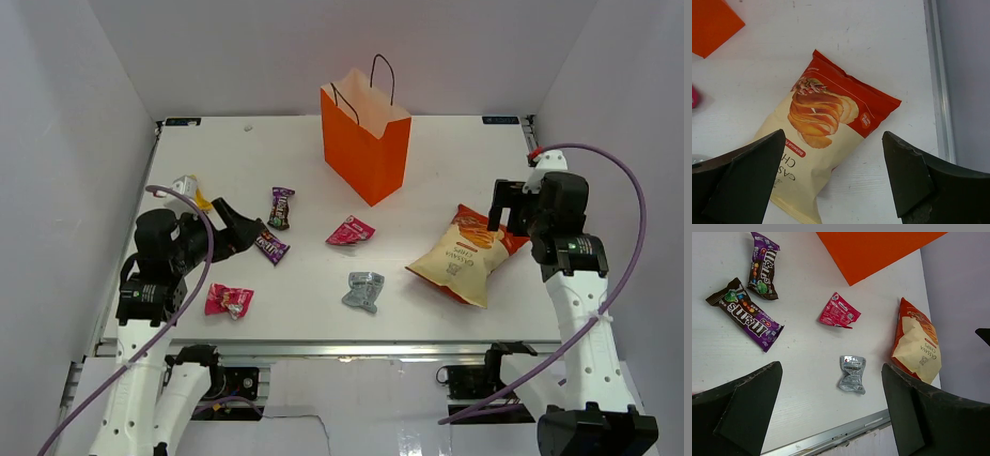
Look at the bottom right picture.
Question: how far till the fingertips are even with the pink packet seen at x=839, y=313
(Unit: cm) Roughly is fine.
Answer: 27 centimeters

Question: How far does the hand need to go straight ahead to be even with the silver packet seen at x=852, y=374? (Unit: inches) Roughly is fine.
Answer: 6 inches

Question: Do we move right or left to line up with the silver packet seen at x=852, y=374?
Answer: Right

